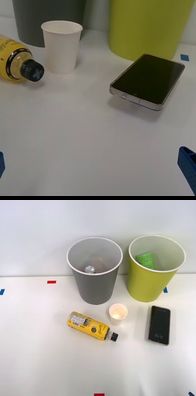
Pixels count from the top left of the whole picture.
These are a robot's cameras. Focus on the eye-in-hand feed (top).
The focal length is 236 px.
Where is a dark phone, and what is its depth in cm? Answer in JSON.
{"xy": [148, 80], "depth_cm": 36.1}
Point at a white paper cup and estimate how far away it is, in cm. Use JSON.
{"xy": [62, 45], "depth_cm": 39.9}
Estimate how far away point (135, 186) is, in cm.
24.3
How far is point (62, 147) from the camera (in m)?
0.281
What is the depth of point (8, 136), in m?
0.290
